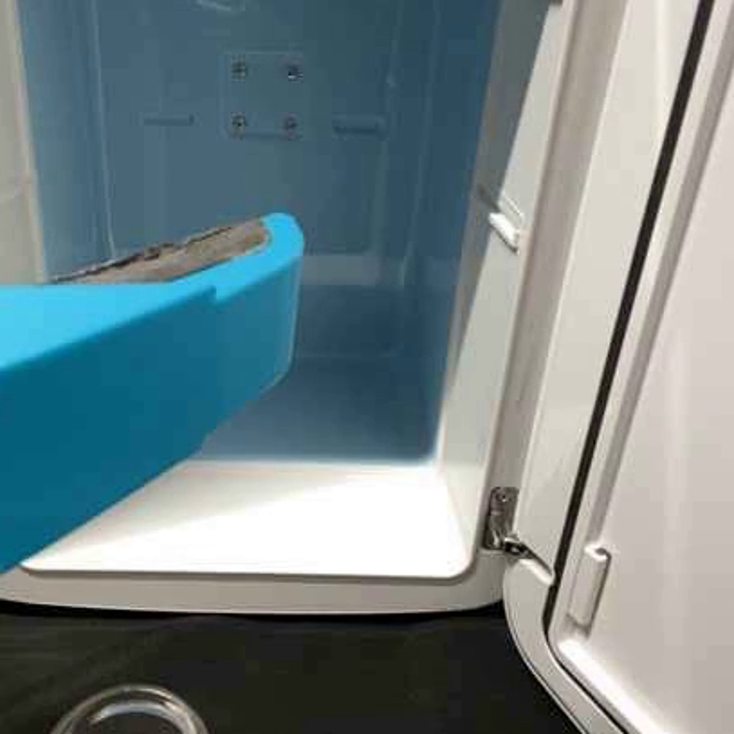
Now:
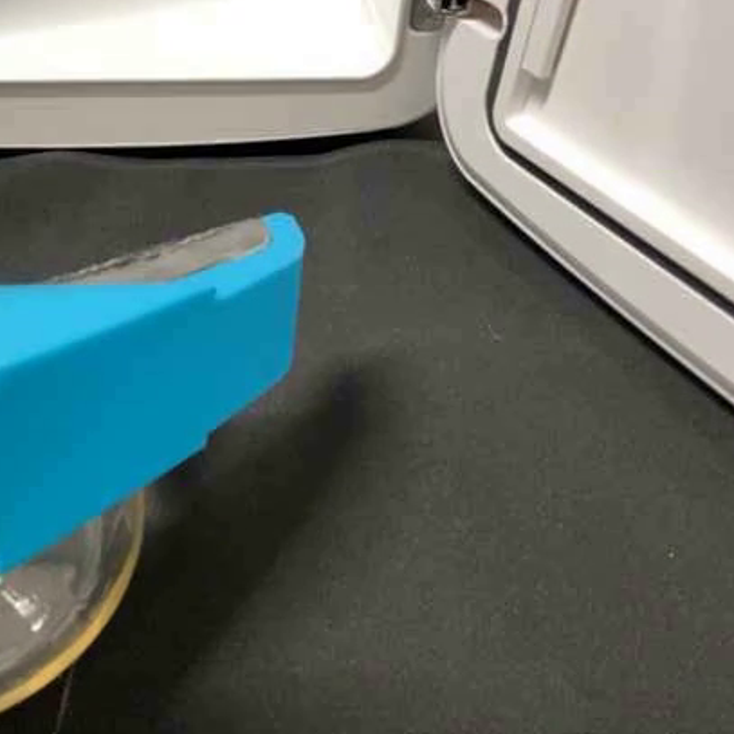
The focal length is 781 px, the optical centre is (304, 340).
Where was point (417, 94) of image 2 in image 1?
[490, 588]
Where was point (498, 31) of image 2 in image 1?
[548, 578]
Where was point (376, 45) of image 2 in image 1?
[457, 549]
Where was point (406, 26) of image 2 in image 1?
[479, 546]
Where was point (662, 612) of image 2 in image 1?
out of view
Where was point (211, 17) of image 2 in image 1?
[331, 505]
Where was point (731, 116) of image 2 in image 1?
[722, 710]
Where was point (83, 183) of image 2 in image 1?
[226, 644]
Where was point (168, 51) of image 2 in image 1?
[298, 540]
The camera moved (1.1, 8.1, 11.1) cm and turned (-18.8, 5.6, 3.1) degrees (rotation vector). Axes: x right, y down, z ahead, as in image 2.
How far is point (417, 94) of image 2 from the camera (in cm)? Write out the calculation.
Match in image 1: (490, 588)
Lens distortion: small
Corrected for the turn = (490, 588) rotated by (18.8, -5.6, -3.1) degrees = (409, 314)
Shift in y = 314 − 94 = 220 px
Pixels from centre = 314 − 340 = -26 px
Depth = (focal length × move down − pixels from centre × move ahead) ÷ shift = (781 × 8.1 − (-26) × 11.1) ÷ 220 = (6326.1 − (-288.6)) ÷ 220 = 6614.7 ÷ 220 = 30.1 cm
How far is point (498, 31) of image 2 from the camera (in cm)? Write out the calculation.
Match in image 1: (548, 578)
Lens distortion: small
Corrected for the turn = (548, 578) rotated by (18.8, -5.6, -3.1) degrees = (463, 302)
Shift in y = 302 − 31 = 271 px
Pixels from centre = 302 − 340 = -38 px
Depth = (focal length × move down − pixels from centre × move ahead) ÷ shift = (781 × 8.1 − (-38) × 11.1) ÷ 271 = (6326.1 − (-421.8)) ÷ 271 = 6747.9 ÷ 271 = 24.9 cm
